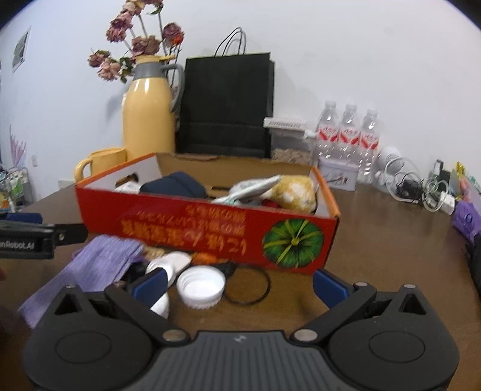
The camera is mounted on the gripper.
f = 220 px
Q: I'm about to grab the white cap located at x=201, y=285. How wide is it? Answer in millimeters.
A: 42 mm.
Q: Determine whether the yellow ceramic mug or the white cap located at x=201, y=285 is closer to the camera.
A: The white cap.
